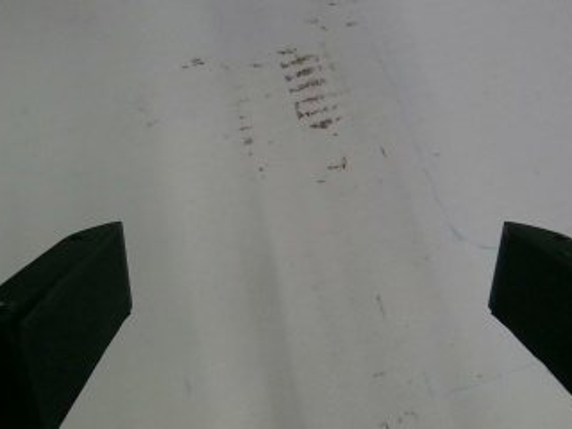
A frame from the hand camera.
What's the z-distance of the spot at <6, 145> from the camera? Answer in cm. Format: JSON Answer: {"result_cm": 25.2}
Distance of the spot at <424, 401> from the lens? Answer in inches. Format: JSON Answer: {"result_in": 9.2}
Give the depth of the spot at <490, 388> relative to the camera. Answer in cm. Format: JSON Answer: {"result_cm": 23.9}
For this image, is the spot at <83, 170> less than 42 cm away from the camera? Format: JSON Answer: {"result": true}
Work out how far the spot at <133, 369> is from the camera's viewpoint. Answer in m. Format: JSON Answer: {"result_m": 0.221}
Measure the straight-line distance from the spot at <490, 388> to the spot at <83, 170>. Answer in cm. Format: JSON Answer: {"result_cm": 29.2}
